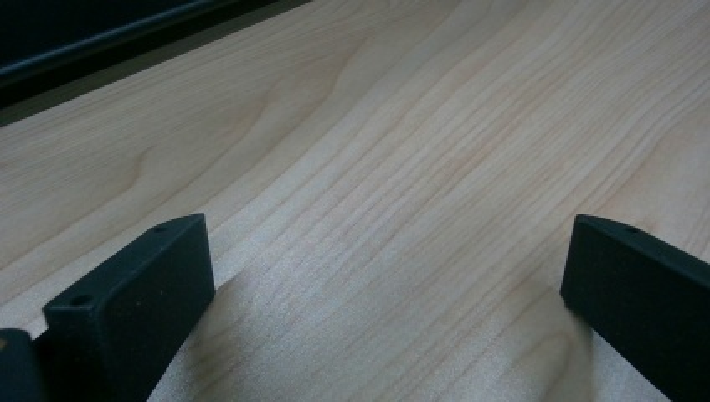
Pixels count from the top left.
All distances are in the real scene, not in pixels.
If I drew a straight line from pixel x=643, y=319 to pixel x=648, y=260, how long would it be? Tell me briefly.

Straight line: 1.1 cm.

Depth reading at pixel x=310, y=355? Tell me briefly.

About 8.2 cm.

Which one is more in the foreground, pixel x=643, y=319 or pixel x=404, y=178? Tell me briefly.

It looks like pixel x=643, y=319 is nearer.

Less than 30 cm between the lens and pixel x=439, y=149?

Yes.

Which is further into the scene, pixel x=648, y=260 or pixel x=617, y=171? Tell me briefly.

Pixel x=617, y=171 is more distant.

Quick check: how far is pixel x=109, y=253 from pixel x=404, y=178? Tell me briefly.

That's roughly 8.5 cm.

